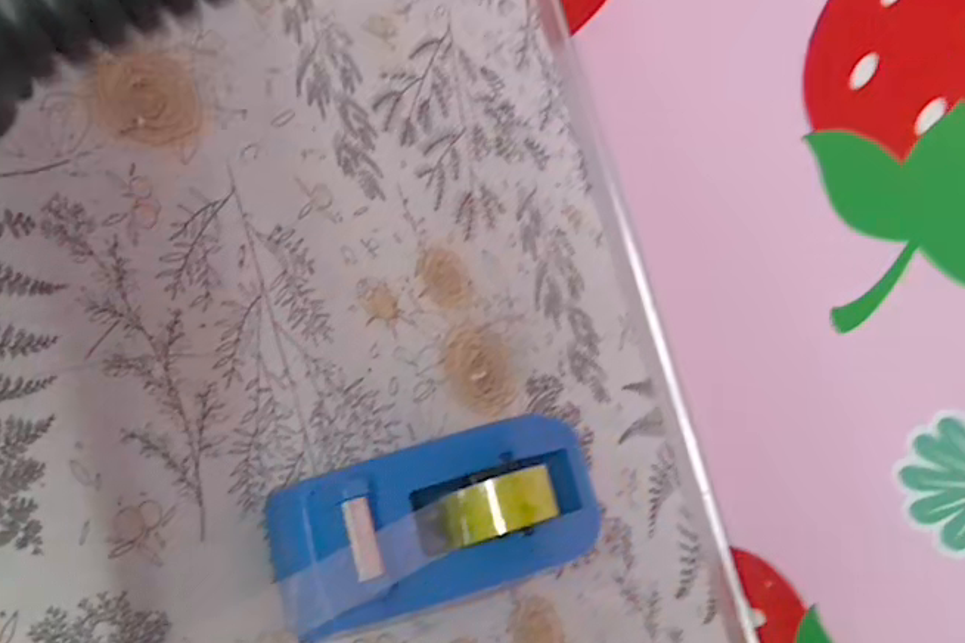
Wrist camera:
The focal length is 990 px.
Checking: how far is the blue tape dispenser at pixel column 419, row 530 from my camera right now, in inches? The blue tape dispenser at pixel column 419, row 530 is at a depth of 13.8 inches.
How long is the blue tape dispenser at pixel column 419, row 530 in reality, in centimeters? Taking its longest dimension, the blue tape dispenser at pixel column 419, row 530 measures about 12.2 centimeters.
